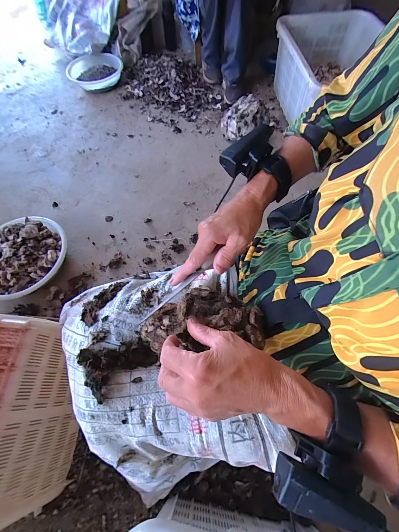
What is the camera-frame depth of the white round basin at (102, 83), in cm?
135.7
